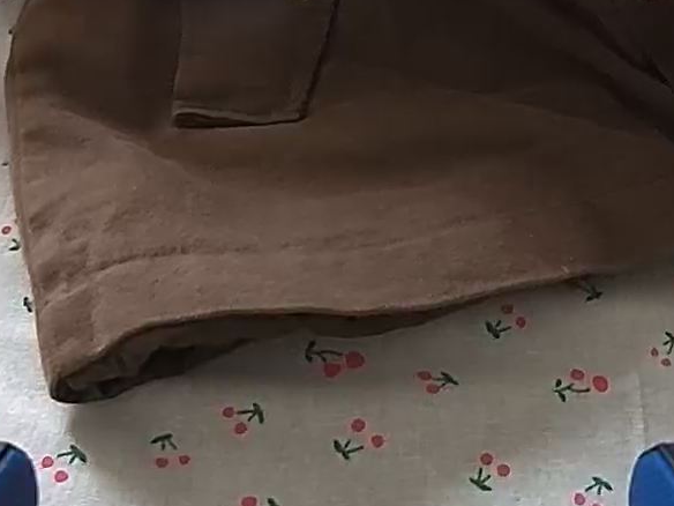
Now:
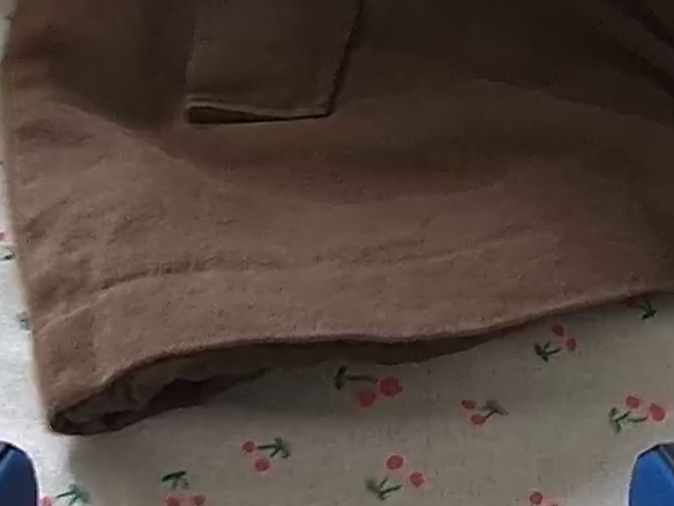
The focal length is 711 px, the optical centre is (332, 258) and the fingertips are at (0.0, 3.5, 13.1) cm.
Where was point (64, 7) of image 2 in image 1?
[62, 23]
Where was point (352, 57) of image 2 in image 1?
[323, 67]
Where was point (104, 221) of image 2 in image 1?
[100, 213]
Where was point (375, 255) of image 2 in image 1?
[336, 242]
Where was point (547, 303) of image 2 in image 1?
[492, 282]
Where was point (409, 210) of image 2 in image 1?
[368, 203]
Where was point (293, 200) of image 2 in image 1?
[267, 195]
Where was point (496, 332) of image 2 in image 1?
[445, 308]
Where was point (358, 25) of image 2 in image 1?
[329, 39]
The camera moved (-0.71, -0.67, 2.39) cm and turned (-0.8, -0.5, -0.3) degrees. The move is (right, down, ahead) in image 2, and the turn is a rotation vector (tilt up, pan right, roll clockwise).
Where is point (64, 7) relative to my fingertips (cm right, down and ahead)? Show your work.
In image 1: (62, 23)
Lens distortion: too large to triangulate
Depth by eye ≈ 22.7 cm
Right of the camera ≈ -9.5 cm
Down from the camera ≈ -8.9 cm
Offset = (right, down, depth) - fingertips = (-9.5, -8.9, 22.7) - (0.0, 3.5, 13.1) = (-9.5, -12.4, 9.6) cm
If I closed now, would that point be between the fingertips? no
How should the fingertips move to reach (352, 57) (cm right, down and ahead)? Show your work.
In image 1: (323, 67)
Lens distortion: small
Without the rotation = (323, 67) rotated by (0.8, 0.5, 0.3) degrees = (330, 56)
Parallax in x = 330 - 352 = -22 px
Pixels from centre = 330 - 332 = -2 px
Depth = (focal length × move right - pixels from centre × move ahead) / parallax = (711 × (-0.71) - (-2) × 2.39) / (-22) = (-504.81 - (-4.78)) / (-22) = -500.03 / (-22) = 22.7 cm
Right of the camera ≈ 0.7 cm
Down from the camera ≈ -6.6 cm
Offset = (right, down, depth) - fingertips = (0.7, -6.6, 22.7) - (0.0, 3.5, 13.1) = (0.7, -10.1, 9.6) cm
If I closed now, would that point be between the fingertips? no
